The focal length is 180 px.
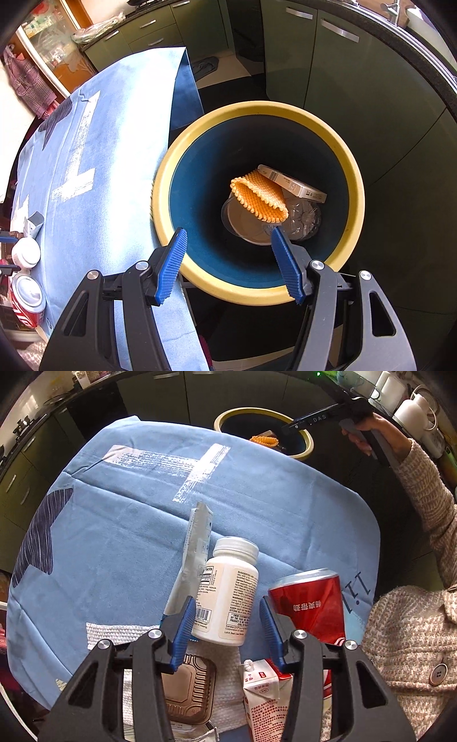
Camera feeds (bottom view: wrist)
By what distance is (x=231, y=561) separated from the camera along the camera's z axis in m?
0.131

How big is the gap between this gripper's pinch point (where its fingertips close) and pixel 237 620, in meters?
0.016

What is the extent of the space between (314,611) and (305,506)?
0.144 meters

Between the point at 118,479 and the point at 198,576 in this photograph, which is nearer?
the point at 198,576

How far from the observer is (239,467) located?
0.699 feet

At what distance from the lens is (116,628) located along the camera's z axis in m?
0.152

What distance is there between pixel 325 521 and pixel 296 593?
0.134 m

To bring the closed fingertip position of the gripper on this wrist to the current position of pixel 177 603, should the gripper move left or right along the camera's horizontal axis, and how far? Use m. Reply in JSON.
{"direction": "left", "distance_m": 0.044}

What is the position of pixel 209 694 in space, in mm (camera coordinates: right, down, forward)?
(-14, 112, 110)

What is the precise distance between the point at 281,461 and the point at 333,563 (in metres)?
0.161

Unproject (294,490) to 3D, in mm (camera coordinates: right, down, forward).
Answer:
(89, -87, 207)

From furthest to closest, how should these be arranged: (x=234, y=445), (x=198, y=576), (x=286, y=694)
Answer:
(x=234, y=445) > (x=198, y=576) > (x=286, y=694)

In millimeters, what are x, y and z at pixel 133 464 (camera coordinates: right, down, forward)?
(-144, -143, 213)

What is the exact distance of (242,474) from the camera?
0.689 ft

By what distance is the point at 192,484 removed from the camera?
20.3cm

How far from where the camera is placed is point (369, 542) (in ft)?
0.629

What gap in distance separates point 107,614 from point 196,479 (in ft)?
0.634

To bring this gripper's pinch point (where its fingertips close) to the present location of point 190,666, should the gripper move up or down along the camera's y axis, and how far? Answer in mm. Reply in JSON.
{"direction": "down", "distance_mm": 51}

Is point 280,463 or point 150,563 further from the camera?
point 280,463

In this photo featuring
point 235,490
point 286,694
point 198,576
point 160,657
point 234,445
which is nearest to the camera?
point 160,657

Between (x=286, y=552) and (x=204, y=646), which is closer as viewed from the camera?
(x=204, y=646)

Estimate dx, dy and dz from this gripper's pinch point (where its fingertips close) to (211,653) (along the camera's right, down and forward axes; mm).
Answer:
(-15, 57, 20)

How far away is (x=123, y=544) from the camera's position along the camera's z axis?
0.586 ft

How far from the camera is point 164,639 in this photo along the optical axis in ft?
0.242

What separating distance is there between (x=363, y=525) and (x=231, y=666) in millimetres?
254

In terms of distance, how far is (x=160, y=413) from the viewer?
2.009 ft

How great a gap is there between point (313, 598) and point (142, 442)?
320mm
